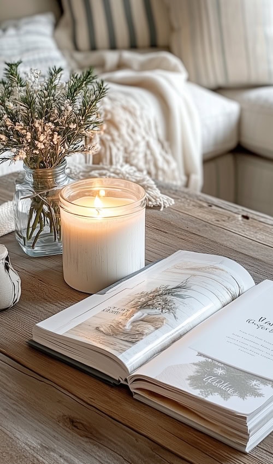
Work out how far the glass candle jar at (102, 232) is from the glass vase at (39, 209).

About 12.2 centimeters

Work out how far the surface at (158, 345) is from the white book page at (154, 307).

About 6.2 centimeters

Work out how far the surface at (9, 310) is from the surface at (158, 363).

About 22.5 centimeters

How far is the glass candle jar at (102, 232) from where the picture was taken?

About 113.7 centimeters

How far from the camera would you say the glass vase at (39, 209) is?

About 122.0 centimeters

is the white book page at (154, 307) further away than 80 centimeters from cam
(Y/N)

Y

